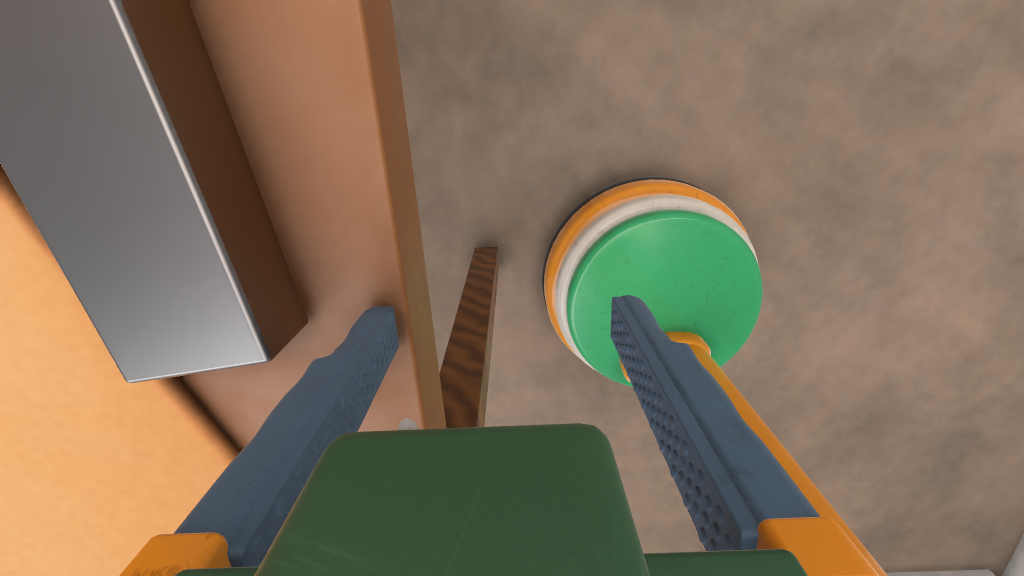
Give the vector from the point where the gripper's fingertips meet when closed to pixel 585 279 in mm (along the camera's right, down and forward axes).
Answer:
(132, -27, 613)

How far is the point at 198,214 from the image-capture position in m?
0.123

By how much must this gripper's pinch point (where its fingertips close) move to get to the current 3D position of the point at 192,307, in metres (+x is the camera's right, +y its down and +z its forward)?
(-0.093, -0.007, -0.035)

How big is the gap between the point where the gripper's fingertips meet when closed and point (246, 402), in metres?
0.112

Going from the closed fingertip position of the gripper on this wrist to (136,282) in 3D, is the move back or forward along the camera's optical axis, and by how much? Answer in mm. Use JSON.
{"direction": "back", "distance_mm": 38}

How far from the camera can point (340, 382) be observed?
11.8cm

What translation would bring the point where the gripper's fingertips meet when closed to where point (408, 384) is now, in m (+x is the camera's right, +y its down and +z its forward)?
(-0.038, 0.026, 0.010)

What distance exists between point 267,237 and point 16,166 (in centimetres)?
6.1

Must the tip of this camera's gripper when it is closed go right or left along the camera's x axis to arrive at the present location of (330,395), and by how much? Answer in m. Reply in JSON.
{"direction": "left", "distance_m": 0.043}

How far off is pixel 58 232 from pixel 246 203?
0.156ft

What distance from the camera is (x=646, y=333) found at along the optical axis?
13.5 cm

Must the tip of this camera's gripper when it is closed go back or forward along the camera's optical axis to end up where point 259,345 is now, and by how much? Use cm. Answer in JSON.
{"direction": "back", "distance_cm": 3.0}

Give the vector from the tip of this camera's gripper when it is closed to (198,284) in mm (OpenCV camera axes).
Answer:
(-89, -14, -37)

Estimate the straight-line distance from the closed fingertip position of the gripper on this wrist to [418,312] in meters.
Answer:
0.038

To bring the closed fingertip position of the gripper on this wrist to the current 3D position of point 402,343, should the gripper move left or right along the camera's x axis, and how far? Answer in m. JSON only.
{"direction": "left", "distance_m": 0.039}

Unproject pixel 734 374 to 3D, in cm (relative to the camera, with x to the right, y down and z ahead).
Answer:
(54.2, 21.1, 108.4)

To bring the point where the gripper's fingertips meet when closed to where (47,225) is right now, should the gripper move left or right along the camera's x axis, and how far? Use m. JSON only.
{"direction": "left", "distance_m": 0.127}

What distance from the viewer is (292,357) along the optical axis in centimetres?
17.4

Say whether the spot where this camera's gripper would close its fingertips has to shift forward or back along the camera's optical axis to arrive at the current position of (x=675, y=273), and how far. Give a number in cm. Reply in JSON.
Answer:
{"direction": "forward", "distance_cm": 60.8}

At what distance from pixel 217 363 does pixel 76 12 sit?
96 mm
